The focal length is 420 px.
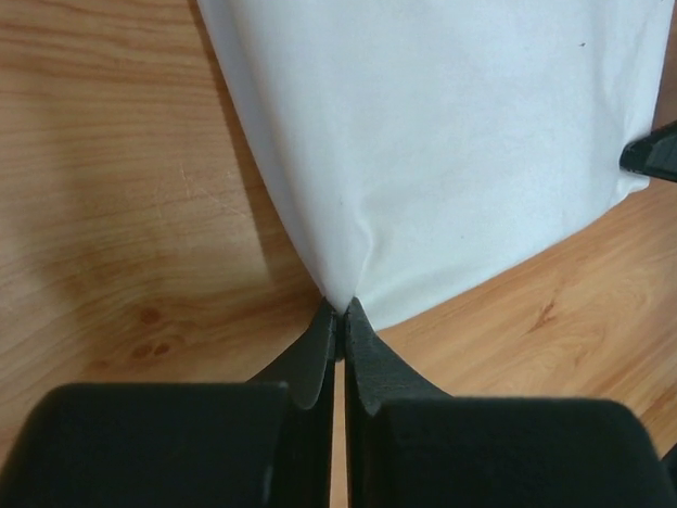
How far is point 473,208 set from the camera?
17.2 centimetres

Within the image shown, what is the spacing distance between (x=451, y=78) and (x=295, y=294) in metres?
0.097

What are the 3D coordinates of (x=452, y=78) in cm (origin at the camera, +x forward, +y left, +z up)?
(15.5, -4.2, 6.5)

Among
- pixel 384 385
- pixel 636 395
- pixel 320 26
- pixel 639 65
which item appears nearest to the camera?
pixel 384 385

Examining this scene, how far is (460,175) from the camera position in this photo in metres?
0.166

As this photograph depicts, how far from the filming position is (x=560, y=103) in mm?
185

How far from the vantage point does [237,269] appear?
0.437ft

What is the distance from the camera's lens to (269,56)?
4.77 inches

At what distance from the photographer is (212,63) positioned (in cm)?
11.9

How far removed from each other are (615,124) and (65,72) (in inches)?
9.18

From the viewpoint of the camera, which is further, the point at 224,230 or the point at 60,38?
the point at 224,230

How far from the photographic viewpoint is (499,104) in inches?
6.65

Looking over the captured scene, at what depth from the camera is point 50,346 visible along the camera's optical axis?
0.111 m

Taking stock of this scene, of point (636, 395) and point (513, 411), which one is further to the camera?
point (636, 395)

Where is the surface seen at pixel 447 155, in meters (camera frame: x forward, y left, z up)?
(0.161, -0.042, 0.038)

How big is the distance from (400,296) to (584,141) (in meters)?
0.122

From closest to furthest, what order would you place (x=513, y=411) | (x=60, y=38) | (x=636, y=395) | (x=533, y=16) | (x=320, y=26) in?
1. (x=513, y=411)
2. (x=60, y=38)
3. (x=320, y=26)
4. (x=533, y=16)
5. (x=636, y=395)

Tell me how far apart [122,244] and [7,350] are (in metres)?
0.037

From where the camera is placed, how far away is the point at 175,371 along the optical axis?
0.129 meters

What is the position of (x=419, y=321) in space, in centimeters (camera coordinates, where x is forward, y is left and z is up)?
(17.7, -3.4, -2.8)

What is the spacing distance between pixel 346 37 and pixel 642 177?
0.654 feet

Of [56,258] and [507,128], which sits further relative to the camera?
[507,128]

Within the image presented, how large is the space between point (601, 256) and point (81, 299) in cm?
25.8
